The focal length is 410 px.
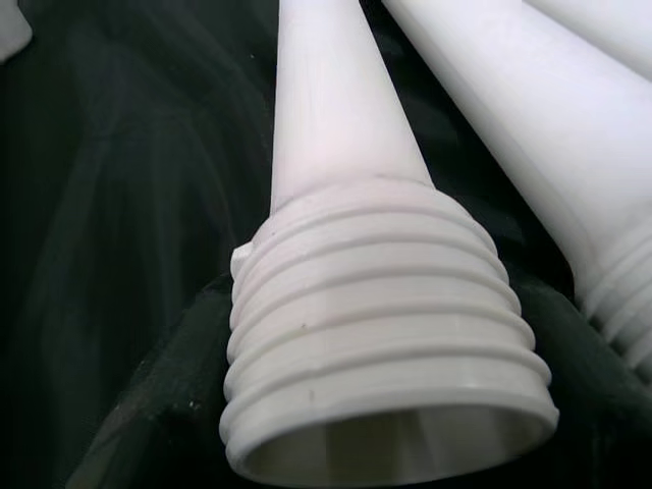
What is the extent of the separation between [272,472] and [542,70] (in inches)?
3.87

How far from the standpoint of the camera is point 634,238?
65mm

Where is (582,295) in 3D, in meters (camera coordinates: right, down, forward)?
(0.046, 0.010, 0.073)

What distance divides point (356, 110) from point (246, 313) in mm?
49

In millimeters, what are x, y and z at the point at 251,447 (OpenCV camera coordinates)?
(-10, 27, 52)

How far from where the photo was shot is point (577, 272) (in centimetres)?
7.6

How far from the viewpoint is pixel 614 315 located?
0.215 feet

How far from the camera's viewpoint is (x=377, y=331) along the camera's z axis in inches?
2.04

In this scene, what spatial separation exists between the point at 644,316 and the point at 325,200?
0.052 metres

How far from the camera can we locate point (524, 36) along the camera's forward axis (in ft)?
0.345

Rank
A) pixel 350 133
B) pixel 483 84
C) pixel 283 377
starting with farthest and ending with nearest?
1. pixel 483 84
2. pixel 350 133
3. pixel 283 377

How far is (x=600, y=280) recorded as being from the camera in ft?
0.226

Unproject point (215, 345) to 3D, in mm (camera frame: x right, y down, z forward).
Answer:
(-17, 16, 63)

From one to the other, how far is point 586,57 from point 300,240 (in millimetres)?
80

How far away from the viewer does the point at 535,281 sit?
7.0 centimetres

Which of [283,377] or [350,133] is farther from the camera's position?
[350,133]

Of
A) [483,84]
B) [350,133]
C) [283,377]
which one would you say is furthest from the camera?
[483,84]

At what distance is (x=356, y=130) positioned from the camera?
0.080 m

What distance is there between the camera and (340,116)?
0.084 m

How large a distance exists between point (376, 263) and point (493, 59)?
8.1cm

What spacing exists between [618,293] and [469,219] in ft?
0.088

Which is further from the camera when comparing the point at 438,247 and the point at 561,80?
the point at 561,80
